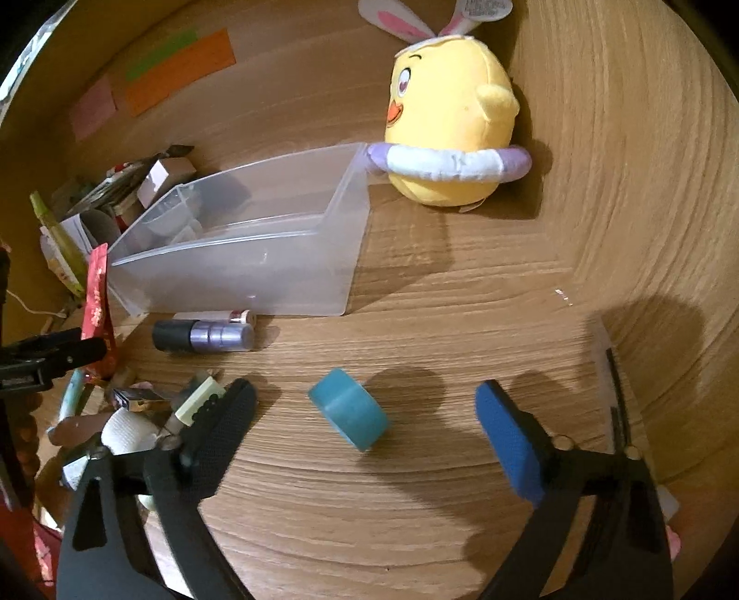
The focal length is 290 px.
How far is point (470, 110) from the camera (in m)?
0.169
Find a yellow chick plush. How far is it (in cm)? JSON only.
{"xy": [451, 124], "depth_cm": 18.0}
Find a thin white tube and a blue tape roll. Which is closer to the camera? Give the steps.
Thin white tube: at (216, 315), depth ≈ 19.6 cm
Blue tape roll: at (349, 409), depth ≈ 11.2 cm
Comparison: 11.2 < 19.6
Answer: blue tape roll
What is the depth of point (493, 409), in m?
0.093
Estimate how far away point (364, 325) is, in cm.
18.7
